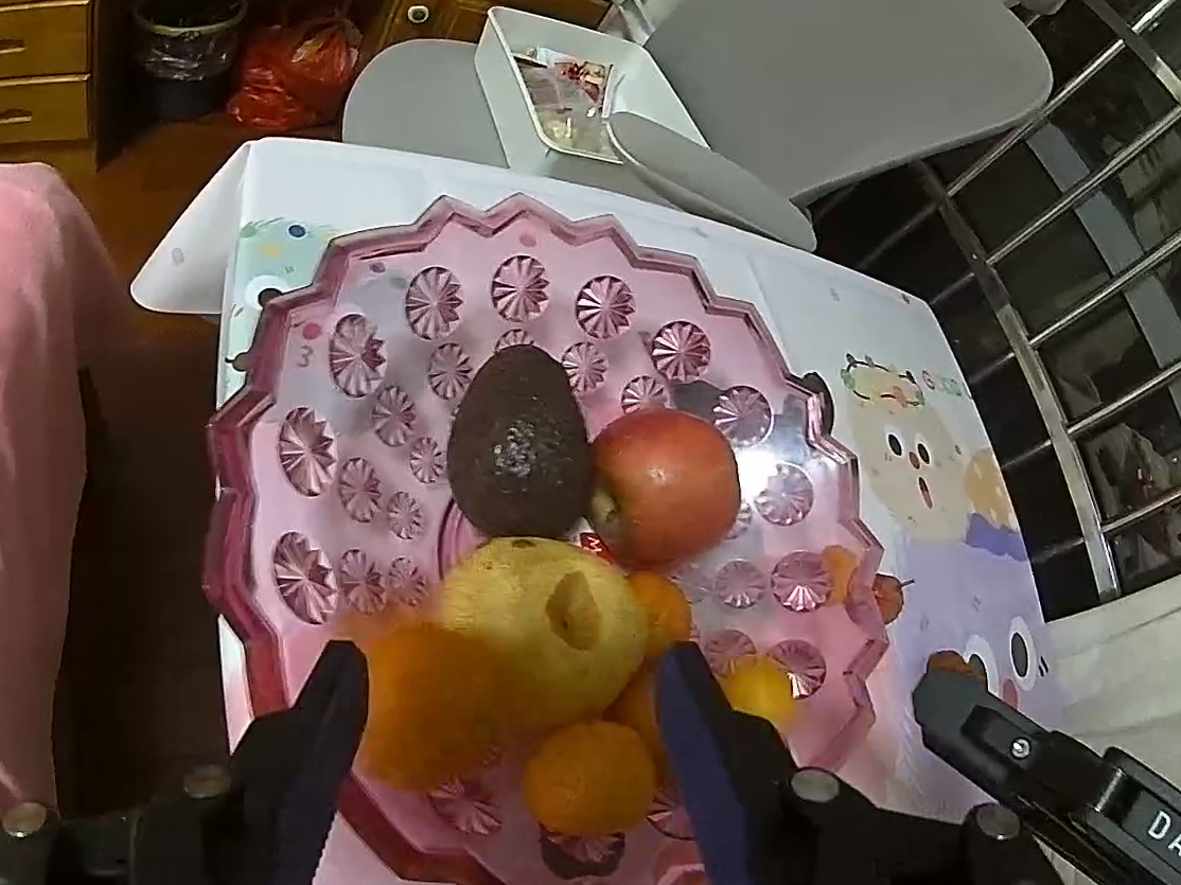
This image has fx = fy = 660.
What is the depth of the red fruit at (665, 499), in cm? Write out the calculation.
True span ≈ 6.1 cm
Edge pixels: (665, 409), (665, 563)
Span in pixels = 563 - 409 = 154 px
Distance from the camera = focal length * true span / span in pixels = 660 * 6.1 / 154 = 26.1 cm
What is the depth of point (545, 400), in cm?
24.1
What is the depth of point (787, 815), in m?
0.074
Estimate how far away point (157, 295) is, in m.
0.403
